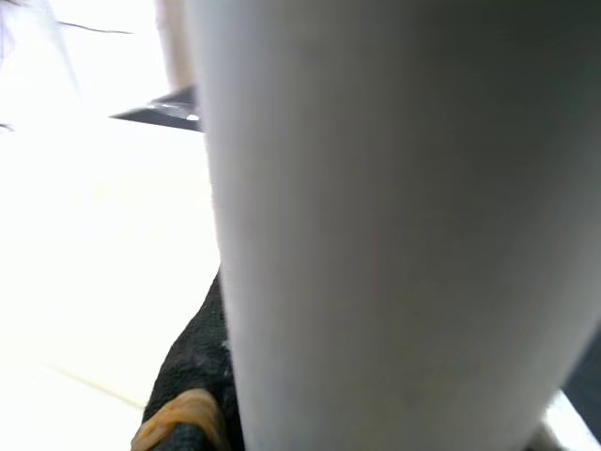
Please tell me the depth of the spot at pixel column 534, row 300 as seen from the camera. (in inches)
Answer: 2.0 inches
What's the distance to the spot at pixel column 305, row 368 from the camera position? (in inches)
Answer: 2.4 inches
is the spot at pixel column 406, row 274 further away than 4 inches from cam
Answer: no
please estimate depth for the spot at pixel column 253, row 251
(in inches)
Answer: 2.2 inches
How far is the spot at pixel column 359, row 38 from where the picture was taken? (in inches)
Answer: 1.5 inches
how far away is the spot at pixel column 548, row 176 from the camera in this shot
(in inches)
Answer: 1.7 inches
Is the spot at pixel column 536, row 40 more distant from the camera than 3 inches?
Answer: no
